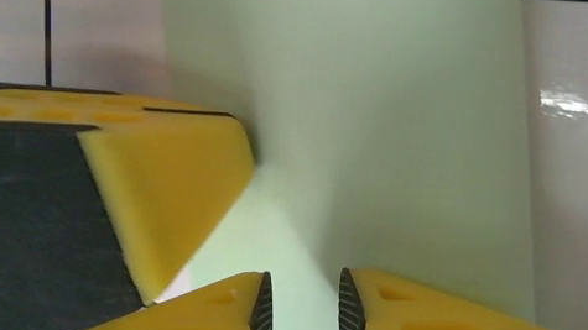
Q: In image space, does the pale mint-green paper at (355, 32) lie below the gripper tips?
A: No.
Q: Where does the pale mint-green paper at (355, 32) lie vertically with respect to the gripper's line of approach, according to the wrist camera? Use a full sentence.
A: Viewed through the wrist-mounted camera, the pale mint-green paper is displaced vertically from the gripper's boresight by 1.7 in up.
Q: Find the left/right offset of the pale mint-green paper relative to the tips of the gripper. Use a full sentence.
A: I need to move sideways to line up with the pale mint-green paper, and the move is 0.4 in right.
